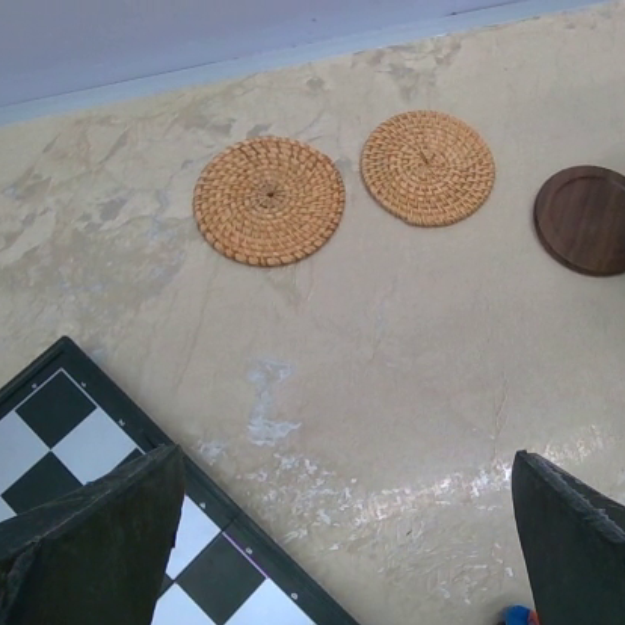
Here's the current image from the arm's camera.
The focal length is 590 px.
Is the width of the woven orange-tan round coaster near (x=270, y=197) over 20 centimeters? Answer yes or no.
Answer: No
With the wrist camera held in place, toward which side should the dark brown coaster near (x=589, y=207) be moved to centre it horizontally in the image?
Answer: Left
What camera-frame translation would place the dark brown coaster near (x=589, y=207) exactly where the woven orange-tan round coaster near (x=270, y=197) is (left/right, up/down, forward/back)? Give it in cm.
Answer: Left by 23.0 centimeters / up by 0.6 centimeters / back by 0.6 centimeters
